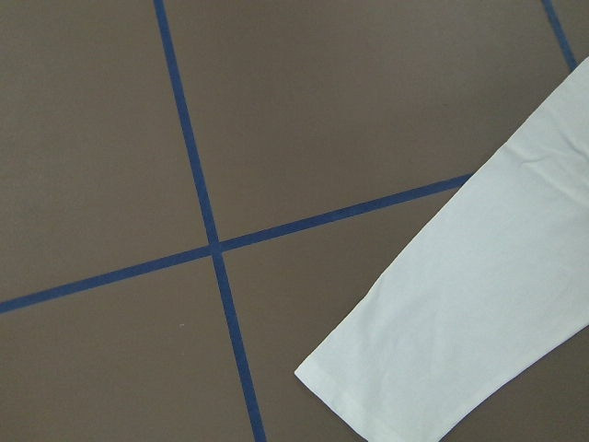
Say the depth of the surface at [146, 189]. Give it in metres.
The distance between the lens and the surface at [146, 189] is 0.41 m.
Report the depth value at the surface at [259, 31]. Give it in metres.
The range from the camera to the surface at [259, 31] is 0.45 m.
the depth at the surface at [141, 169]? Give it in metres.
From the viewpoint of this photo, the surface at [141, 169] is 0.42 m away.
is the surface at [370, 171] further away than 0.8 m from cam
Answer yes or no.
No
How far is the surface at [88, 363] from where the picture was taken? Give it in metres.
The distance between the lens and the surface at [88, 363] is 0.39 m.
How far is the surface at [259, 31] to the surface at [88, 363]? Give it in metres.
Between the surface at [259, 31] and the surface at [88, 363], the distance is 0.37 m.
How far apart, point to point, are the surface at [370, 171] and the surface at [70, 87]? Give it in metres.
Taking depth into account, the surface at [370, 171] and the surface at [70, 87] are 0.31 m apart.
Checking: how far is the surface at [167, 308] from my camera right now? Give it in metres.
The z-distance from the camera to the surface at [167, 308] is 0.40 m.
